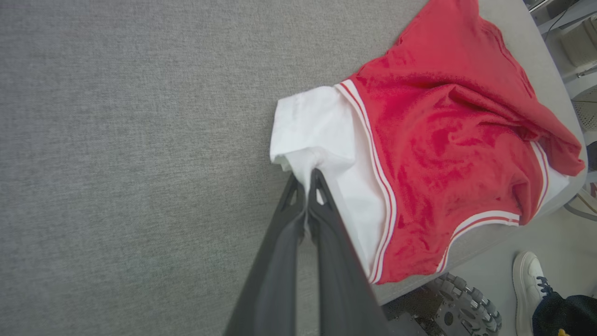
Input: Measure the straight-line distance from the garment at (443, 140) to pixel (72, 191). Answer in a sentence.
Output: The garment at (443, 140) and pixel (72, 191) are 282 mm apart.
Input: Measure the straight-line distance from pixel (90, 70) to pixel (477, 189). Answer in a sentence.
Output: Pixel (90, 70) and pixel (477, 189) are 317 mm apart.
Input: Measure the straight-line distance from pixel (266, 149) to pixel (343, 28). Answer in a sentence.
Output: Pixel (266, 149) and pixel (343, 28) are 137 mm apart.
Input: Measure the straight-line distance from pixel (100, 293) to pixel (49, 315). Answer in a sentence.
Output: Pixel (100, 293) and pixel (49, 315) are 27 mm apart.
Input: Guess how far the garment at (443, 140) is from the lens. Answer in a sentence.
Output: The camera depth at the garment at (443, 140) is 214 mm.
